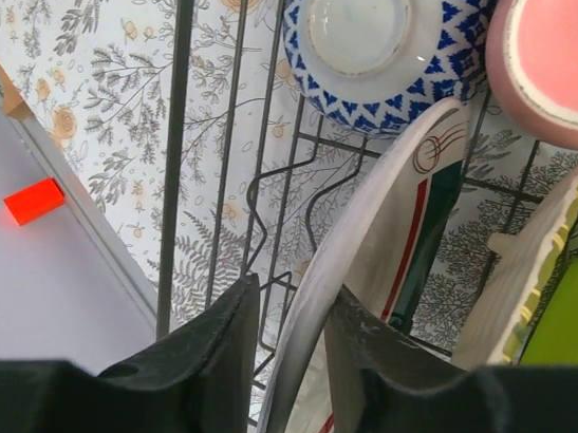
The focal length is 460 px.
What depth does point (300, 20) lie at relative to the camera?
222 mm

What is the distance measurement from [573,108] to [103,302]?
18.47 inches

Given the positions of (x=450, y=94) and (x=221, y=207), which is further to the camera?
(x=221, y=207)

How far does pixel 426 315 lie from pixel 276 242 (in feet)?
0.396

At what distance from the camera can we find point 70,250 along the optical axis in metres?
0.493

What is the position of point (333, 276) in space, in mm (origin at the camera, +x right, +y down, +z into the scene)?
(12, 16, 119)

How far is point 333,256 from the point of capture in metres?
0.121

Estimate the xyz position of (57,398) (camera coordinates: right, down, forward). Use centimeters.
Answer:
(-1.7, 1.3, 3.3)

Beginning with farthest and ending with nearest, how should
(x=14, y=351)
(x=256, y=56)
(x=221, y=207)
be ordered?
(x=14, y=351)
(x=221, y=207)
(x=256, y=56)

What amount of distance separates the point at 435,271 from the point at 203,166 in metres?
0.192

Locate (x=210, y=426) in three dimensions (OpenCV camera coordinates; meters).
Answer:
(-0.012, 0.032, 0.068)

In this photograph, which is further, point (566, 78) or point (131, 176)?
point (131, 176)

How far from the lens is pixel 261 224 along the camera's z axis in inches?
13.65

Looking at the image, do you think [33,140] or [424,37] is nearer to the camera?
[424,37]

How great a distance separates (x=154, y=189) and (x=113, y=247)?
114 mm

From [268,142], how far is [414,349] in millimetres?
259

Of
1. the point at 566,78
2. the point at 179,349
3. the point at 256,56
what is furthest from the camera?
the point at 256,56

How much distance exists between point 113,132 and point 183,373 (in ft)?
1.208

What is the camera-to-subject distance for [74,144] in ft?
1.394

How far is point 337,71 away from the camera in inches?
8.47

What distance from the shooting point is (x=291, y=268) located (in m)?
0.347

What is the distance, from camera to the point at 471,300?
0.950 ft

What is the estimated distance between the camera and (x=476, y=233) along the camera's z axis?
0.912 feet
